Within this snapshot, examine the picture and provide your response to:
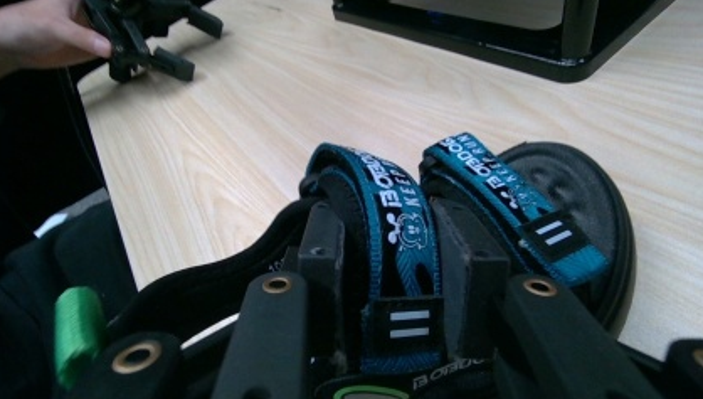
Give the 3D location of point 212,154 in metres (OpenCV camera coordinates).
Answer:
(-0.113, -0.037, 0.298)

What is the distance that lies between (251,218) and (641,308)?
0.201m

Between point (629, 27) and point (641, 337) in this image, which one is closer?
point (641, 337)

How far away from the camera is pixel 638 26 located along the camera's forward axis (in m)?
0.227

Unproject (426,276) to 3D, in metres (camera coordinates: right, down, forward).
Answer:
(0.017, 0.017, 0.082)

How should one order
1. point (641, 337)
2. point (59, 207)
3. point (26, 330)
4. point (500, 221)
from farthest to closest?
1. point (59, 207)
2. point (26, 330)
3. point (641, 337)
4. point (500, 221)

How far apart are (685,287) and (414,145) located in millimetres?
143

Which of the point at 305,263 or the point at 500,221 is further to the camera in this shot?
the point at 500,221

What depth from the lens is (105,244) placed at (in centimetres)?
35.0

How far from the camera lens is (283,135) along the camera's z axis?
283 millimetres

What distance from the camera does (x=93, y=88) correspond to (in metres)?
0.505

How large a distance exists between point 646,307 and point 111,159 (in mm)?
411

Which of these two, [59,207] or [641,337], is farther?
[59,207]

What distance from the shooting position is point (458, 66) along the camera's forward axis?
268mm

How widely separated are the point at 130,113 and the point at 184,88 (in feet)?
0.222

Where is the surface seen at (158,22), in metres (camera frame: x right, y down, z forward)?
(-0.226, -0.208, 0.426)

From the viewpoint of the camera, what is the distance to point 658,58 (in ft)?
0.695

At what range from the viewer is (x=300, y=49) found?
370mm

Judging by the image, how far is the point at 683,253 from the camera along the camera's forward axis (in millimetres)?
144

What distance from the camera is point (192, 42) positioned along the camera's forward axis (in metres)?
0.495

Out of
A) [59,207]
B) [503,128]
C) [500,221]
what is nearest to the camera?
[500,221]

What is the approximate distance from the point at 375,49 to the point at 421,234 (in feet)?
0.903

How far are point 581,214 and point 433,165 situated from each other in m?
0.056
